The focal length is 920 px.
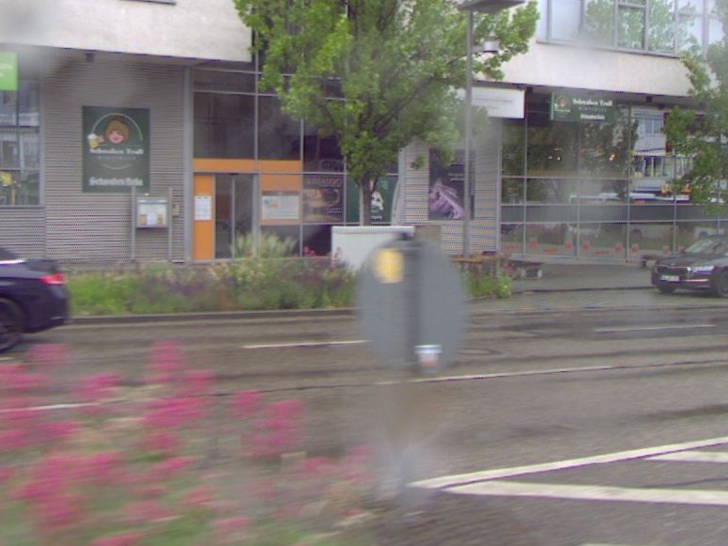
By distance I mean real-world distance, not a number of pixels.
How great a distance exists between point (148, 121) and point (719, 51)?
1921 cm

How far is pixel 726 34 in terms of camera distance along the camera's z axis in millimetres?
32200

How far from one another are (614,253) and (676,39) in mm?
7802

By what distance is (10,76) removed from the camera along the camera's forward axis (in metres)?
21.7

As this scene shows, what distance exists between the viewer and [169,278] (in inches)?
598

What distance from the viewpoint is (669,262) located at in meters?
23.6

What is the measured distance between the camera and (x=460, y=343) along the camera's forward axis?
13.2 ft

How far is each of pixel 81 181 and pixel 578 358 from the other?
17437mm

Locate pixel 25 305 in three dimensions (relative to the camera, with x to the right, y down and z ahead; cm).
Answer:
(-398, 38, 1052)

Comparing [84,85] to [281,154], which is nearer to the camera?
[84,85]

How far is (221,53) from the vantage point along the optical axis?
83.0ft

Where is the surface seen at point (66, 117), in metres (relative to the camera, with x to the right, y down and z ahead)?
(-8.12, -4.05, 24.20)

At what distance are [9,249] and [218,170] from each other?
20.2 m

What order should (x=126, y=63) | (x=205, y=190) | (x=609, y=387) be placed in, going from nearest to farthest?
1. (x=609, y=387)
2. (x=126, y=63)
3. (x=205, y=190)

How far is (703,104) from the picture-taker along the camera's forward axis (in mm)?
34519

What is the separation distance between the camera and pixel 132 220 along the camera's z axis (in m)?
25.5

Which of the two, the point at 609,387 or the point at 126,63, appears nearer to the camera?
the point at 609,387

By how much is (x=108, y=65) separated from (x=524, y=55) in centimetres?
1405

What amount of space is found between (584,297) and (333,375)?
12.0m

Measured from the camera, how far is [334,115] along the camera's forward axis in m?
24.1

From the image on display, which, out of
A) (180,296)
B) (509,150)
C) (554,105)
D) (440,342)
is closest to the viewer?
(440,342)

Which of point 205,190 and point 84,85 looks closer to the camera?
point 84,85

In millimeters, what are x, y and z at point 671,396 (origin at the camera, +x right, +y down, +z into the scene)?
(2648, 1023, 8579)
